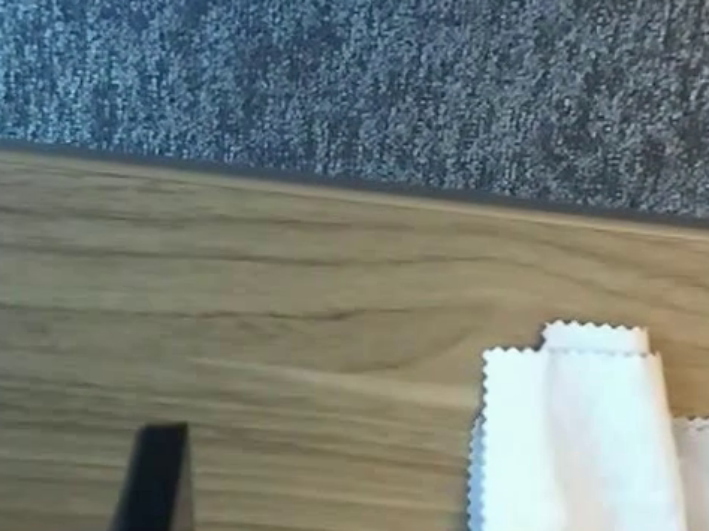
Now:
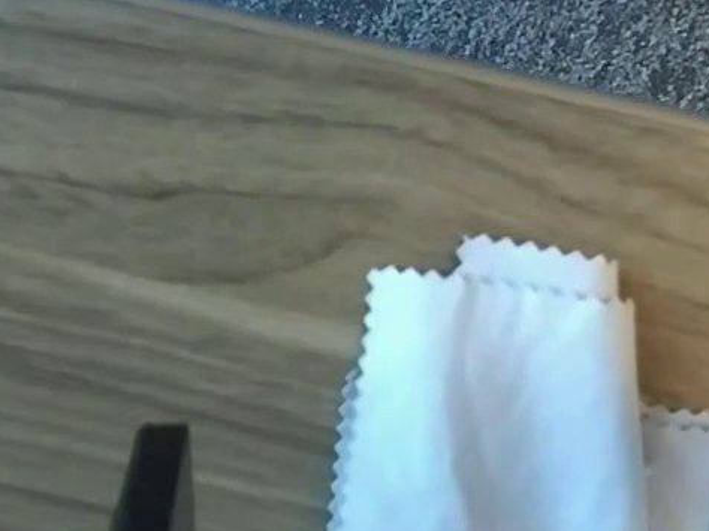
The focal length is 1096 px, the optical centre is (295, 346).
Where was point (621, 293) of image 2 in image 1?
[651, 349]
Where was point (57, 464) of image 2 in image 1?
[279, 505]
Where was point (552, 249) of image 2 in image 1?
[605, 325]
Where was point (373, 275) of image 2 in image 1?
[486, 354]
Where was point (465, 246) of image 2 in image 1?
[547, 329]
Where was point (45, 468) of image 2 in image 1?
[271, 509]
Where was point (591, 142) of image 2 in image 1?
[622, 254]
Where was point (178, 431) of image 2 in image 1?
on the gripper
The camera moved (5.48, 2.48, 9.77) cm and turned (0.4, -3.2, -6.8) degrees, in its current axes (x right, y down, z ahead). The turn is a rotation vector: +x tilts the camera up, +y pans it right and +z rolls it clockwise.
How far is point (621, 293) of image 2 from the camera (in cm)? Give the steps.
Same point in image 1: (651, 349)
Lens distortion: small
With the camera's turn undone = (651, 349) rotated by (-0.4, 3.2, 6.8) degrees = (717, 403)
Disparity in y = 403 − 293 = 110 px
Pixels from centre = 403 − 346 = 57 px
Depth = (focal length × move down − pixels from centre × move ahead) ÷ disparity = (1096 × 2.48 − 57 × 9.77) ÷ 110 = (2718.08 − 556.89) ÷ 110 = 2161.19 ÷ 110 = 19.6 cm
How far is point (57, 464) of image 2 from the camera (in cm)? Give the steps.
Same point in image 1: (279, 505)
Lens distortion: small
With the camera's turn undone = (279, 505) rotated by (-0.4, 3.2, 6.8) degrees = (321, 513)
Disparity in x = 321 − 57 = 264 px
Pixels from centre = 321 − 295 = 26 px
Depth = (focal length × move right − pixels from centre × move ahead) ÷ disparity = (1096 × 5.48 − 26 × 9.77) ÷ 264 = (6006.08 − 254.02) ÷ 264 = 5752.06 ÷ 264 = 21.8 cm
